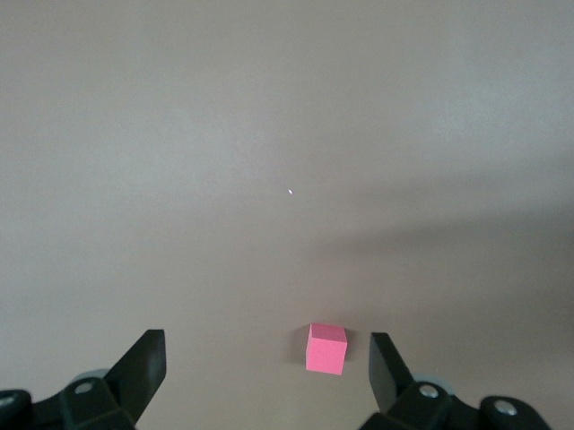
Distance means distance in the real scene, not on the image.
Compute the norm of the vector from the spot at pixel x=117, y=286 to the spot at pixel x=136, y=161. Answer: 23.1cm.
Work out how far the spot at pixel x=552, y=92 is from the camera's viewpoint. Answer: 57.0cm.
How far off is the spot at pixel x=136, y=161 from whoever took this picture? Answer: 60.1cm.
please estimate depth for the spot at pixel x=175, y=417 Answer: 66.9cm.
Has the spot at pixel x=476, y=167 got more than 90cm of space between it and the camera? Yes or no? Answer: No.
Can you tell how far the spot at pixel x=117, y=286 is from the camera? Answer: 63.4cm.
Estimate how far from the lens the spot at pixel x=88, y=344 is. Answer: 65.1cm.
